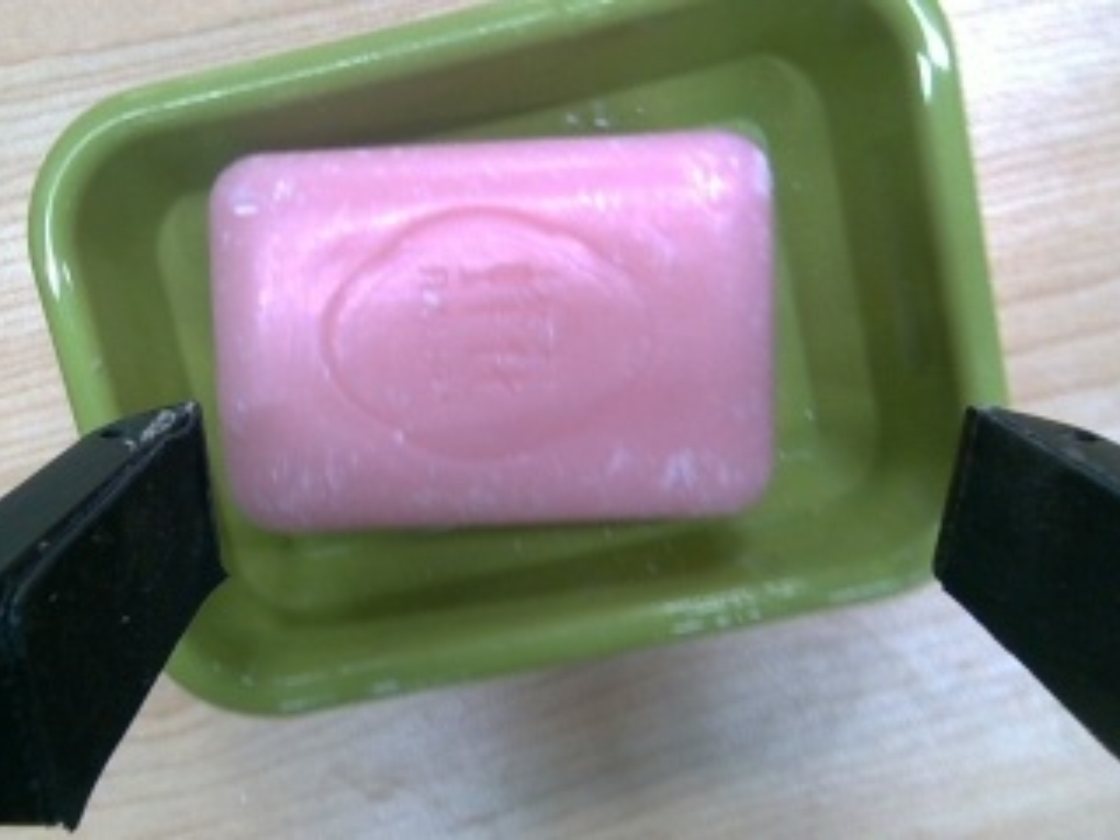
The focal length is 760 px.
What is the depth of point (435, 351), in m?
0.098
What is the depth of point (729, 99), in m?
0.122
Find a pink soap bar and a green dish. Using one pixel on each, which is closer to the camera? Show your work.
Pink soap bar: at (495, 299), depth ≈ 9.7 cm
Green dish: at (351, 617), depth ≈ 12.2 cm
Depths: 9.7 < 12.2
Answer: pink soap bar
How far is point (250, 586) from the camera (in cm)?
12.4
